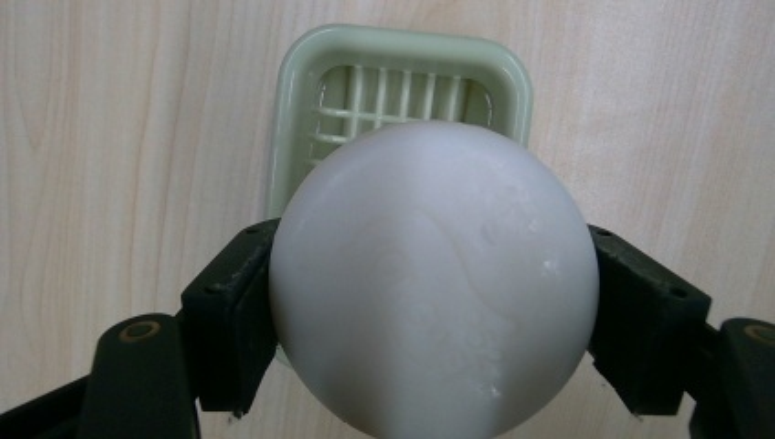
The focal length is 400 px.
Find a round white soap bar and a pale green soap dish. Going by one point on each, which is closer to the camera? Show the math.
Round white soap bar: pixel (434, 267), depth ≈ 6.7 cm
Pale green soap dish: pixel (370, 77), depth ≈ 14.0 cm
Comparison: 6.7 < 14.0
Answer: round white soap bar
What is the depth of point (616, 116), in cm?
15.4
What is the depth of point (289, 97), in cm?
13.0
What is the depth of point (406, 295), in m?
0.068
